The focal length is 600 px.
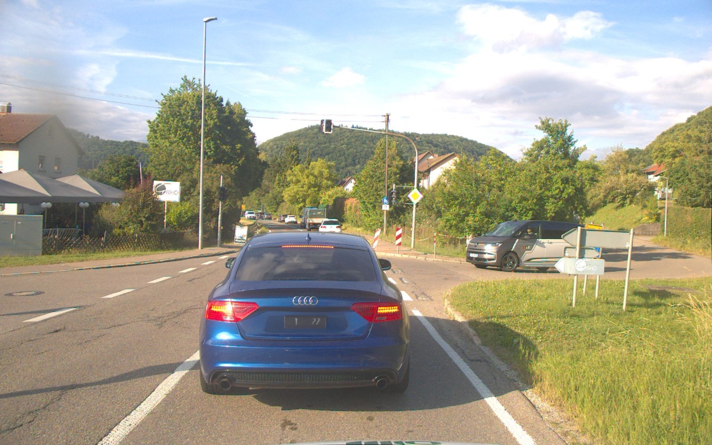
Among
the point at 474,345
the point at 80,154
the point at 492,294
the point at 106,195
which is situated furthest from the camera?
the point at 80,154

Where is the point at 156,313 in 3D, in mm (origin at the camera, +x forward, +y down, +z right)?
(9980, 1503, -3424)

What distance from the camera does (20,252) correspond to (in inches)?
894

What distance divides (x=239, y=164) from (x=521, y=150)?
45.8 meters

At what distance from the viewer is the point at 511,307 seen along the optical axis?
10255 mm

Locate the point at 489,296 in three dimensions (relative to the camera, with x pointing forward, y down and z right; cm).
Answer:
(1170, 145, 249)

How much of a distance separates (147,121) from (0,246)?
2176 inches

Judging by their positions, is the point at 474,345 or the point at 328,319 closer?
the point at 328,319

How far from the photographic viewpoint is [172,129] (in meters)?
67.5

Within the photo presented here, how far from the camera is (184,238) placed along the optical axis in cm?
3394

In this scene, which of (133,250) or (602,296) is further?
(133,250)

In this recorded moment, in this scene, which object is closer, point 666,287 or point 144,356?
point 144,356

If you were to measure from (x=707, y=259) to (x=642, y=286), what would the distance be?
18.5 m

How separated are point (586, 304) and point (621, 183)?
2477 inches

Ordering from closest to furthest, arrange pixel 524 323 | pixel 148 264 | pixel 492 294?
1. pixel 524 323
2. pixel 492 294
3. pixel 148 264

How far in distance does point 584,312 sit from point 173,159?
48.4 m

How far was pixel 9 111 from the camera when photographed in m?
51.9

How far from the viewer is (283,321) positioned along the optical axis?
458 cm

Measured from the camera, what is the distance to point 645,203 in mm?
60306

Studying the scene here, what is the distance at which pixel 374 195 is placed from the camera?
175 feet

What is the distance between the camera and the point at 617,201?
68803 millimetres

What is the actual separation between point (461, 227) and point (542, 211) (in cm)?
417

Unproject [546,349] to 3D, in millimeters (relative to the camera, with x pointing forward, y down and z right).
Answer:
(7146, 1486, 2199)
